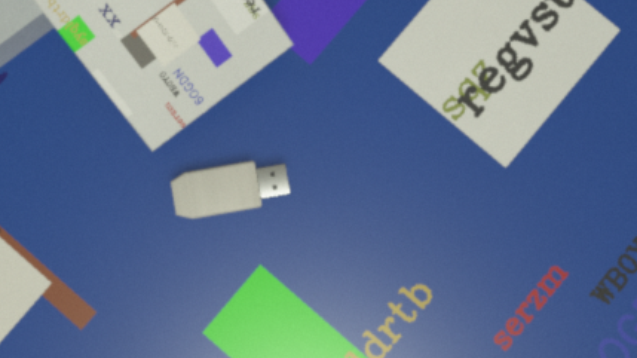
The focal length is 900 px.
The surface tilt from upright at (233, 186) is 90°.
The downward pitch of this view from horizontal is 86°.
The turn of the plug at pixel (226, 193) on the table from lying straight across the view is 10°.
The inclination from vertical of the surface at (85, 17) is 67°.
